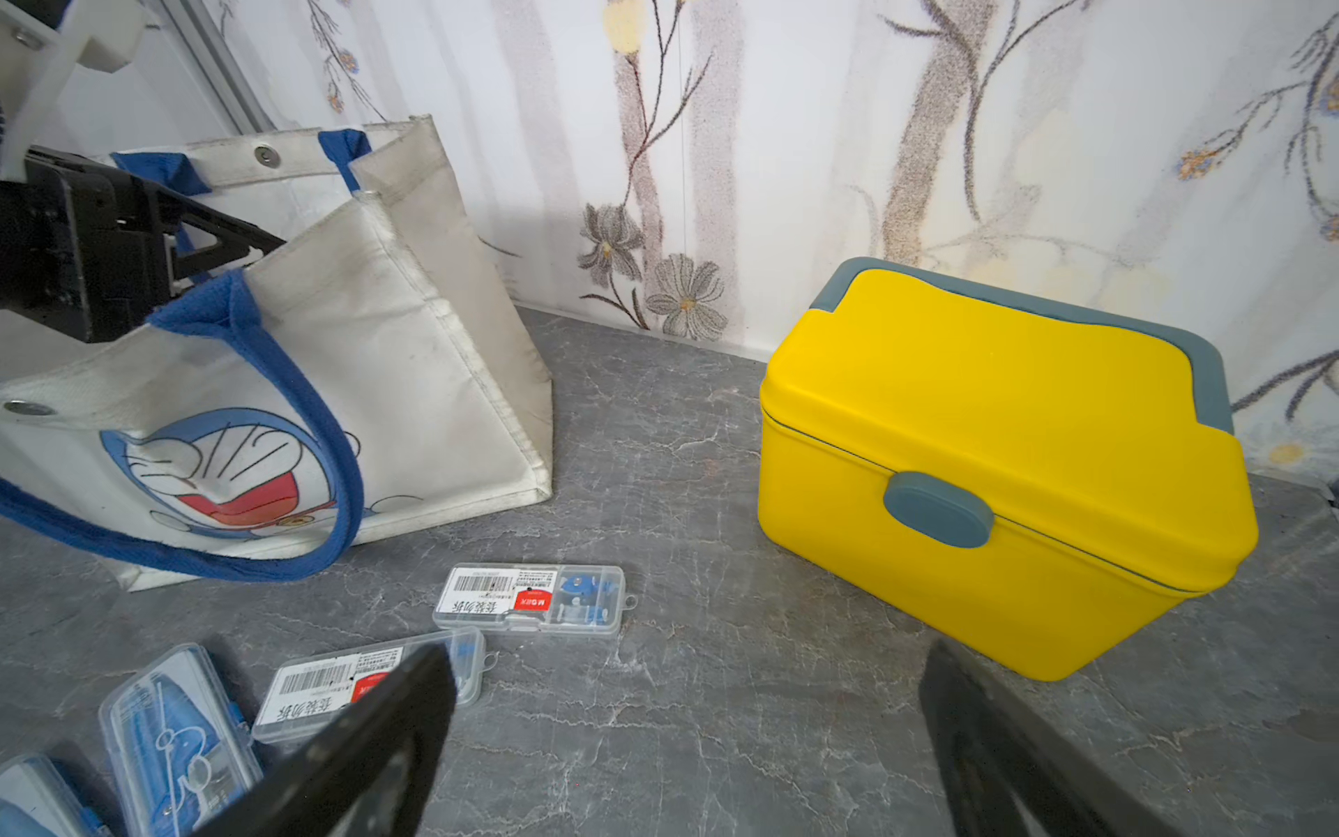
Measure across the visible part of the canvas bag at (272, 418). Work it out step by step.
Actual span ≈ 29.7 cm
Endpoints: (244, 137), (288, 579)
Span in pixels = √((288 − 244)² + (579 − 137)²) = 444 px
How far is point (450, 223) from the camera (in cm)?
32.7
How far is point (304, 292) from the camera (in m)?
0.227
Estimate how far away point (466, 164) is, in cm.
55.4
